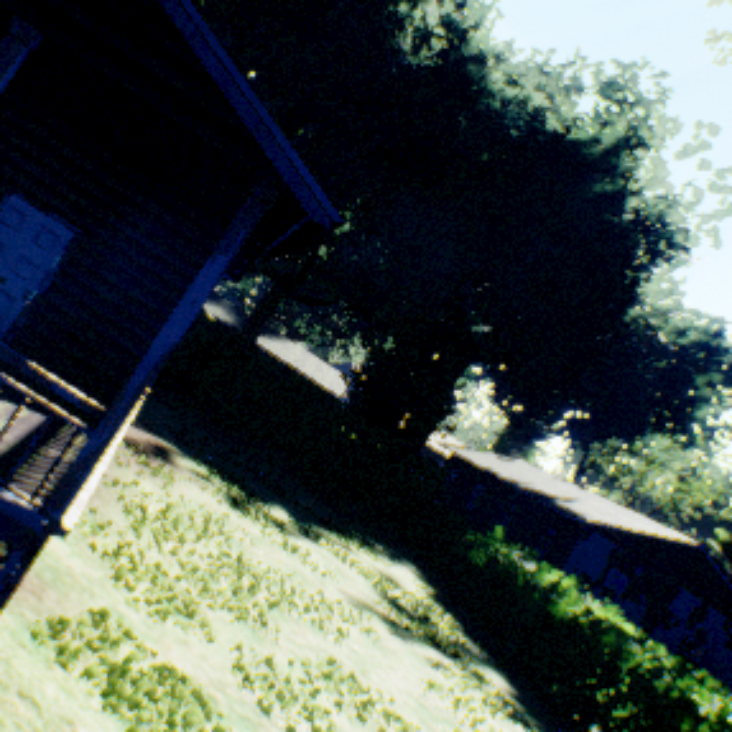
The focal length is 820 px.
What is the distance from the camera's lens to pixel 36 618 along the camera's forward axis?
7.79 metres

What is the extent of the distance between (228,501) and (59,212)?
353 inches

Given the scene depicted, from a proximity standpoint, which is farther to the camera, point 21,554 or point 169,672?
point 169,672

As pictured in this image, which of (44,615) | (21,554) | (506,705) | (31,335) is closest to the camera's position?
(21,554)

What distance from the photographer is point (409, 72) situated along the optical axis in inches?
1627

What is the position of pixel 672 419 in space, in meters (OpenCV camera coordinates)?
(14.96, 2.27, 42.25)

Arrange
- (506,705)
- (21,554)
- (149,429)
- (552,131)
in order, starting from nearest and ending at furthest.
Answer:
(21,554)
(506,705)
(149,429)
(552,131)

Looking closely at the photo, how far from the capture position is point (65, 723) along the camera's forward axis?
21.6 ft

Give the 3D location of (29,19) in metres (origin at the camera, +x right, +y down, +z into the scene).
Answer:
(-2.91, -3.01, 6.52)

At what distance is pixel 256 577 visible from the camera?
13945 millimetres

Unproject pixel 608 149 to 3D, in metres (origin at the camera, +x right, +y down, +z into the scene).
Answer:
(11.84, -10.90, 40.05)

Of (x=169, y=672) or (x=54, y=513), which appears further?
(x=169, y=672)

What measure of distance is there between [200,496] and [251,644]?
6.65m

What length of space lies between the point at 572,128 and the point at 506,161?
177 inches

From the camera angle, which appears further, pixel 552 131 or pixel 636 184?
pixel 636 184

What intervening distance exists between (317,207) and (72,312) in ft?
20.5

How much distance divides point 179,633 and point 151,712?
2131 millimetres

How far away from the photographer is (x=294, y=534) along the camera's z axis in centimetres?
1992

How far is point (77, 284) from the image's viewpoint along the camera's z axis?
453 inches

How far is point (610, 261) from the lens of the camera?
37.3m

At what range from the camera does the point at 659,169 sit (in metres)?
41.8

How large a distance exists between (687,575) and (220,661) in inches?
1432

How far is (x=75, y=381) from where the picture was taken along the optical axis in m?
11.6
